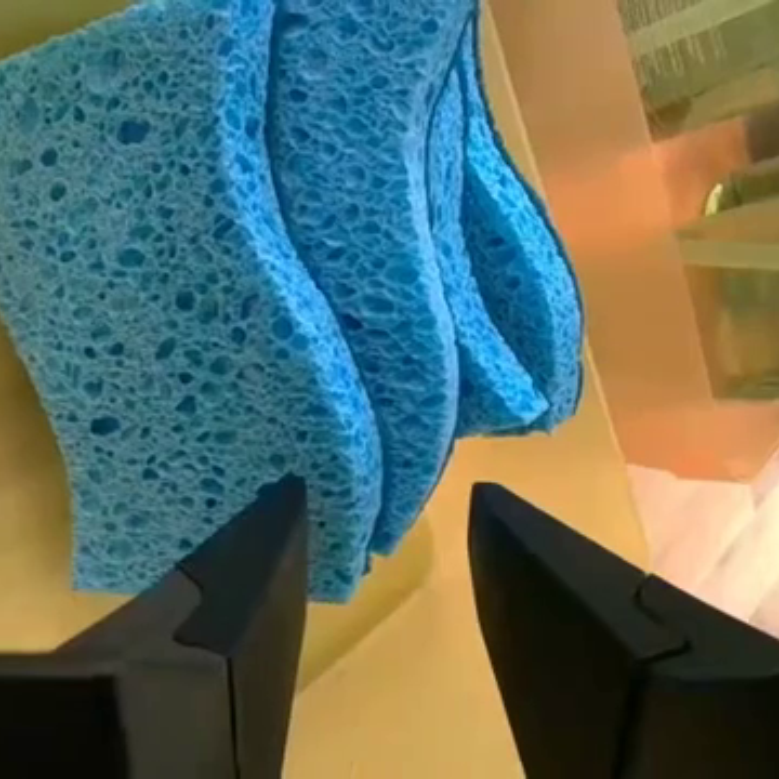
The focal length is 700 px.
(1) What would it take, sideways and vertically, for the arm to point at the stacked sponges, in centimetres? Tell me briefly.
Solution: You'd go 2.1 cm left and 3.4 cm up.
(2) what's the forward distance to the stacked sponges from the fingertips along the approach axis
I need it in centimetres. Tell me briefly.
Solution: Looks like 1.5 cm.
